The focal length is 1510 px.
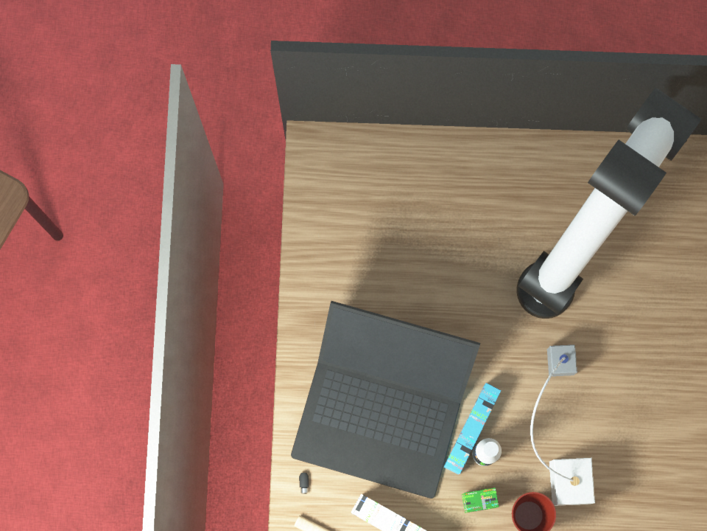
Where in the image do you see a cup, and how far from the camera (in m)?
[533,512], 3.123 m

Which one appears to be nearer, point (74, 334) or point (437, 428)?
point (437, 428)

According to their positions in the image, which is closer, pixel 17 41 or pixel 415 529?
pixel 415 529

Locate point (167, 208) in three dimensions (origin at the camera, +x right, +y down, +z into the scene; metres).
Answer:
(-0.361, -0.111, 2.937)

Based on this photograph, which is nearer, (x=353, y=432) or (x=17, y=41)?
(x=353, y=432)

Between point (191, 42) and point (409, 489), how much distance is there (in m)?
1.499

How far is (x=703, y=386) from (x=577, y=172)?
52.6cm

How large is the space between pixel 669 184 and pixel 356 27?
1134 mm

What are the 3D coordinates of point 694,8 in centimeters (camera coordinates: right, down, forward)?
(91.5, -68.8, 405.4)

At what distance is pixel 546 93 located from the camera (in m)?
3.024

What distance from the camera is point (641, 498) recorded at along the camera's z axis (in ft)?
10.279

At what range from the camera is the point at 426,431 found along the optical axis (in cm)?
314.6

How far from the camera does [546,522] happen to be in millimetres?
3082

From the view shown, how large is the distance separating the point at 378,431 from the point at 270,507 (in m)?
0.272

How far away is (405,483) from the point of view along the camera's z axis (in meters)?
3.127

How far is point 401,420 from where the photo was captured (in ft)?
10.335

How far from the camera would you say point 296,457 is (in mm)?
3137

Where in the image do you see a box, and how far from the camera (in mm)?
[480,500], 3055 mm

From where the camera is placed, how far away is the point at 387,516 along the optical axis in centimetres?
304.6
